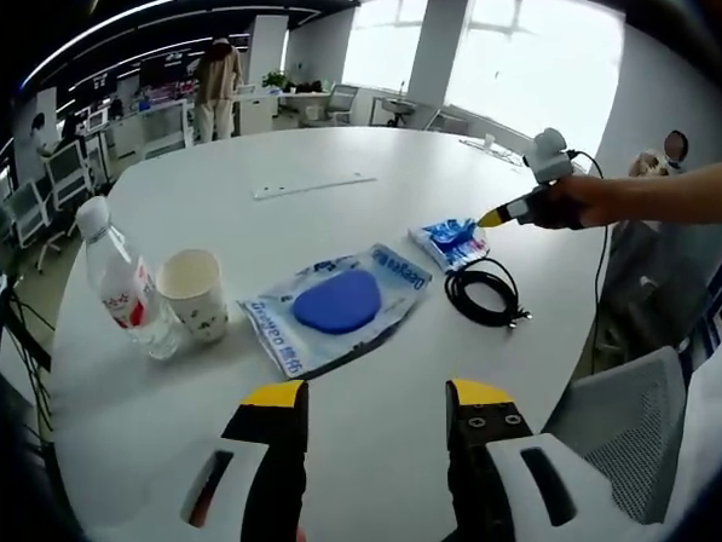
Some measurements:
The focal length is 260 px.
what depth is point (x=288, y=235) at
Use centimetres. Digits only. 39
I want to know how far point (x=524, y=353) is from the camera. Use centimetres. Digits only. 27
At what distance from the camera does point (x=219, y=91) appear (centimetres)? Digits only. 172
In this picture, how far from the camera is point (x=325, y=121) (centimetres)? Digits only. 277
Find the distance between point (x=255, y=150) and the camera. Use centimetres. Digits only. 69
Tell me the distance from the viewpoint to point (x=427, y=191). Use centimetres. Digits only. 59
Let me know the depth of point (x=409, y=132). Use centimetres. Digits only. 117
